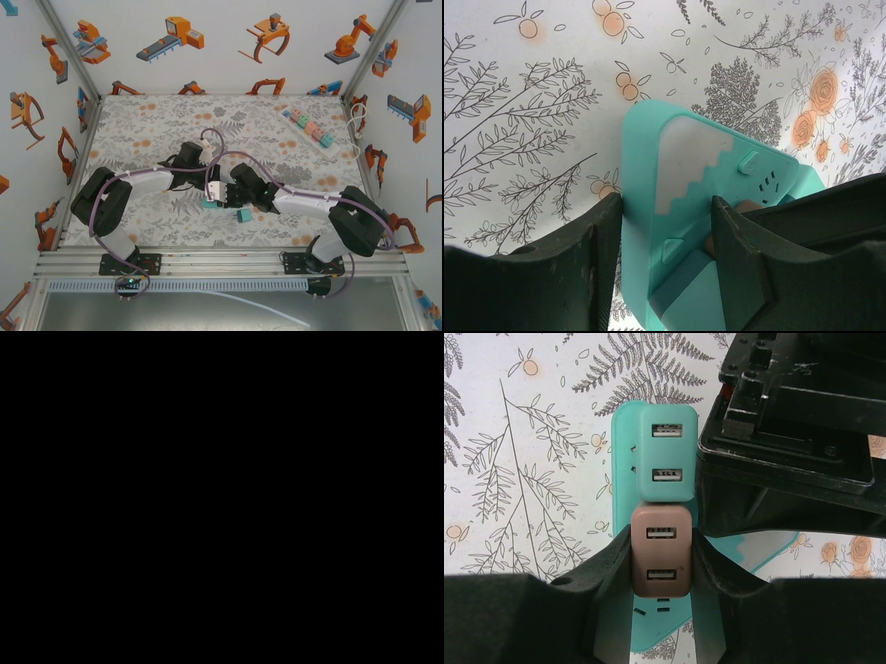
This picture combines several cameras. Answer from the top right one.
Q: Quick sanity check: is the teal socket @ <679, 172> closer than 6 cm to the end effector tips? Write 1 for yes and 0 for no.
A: 1
